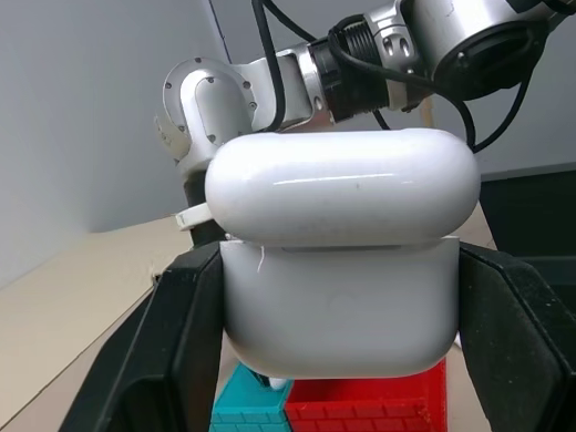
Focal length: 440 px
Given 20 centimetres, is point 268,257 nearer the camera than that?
Yes.
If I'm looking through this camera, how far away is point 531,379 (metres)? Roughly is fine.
0.06
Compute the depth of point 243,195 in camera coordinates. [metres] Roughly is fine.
0.08
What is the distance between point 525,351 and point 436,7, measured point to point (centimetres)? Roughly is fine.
25
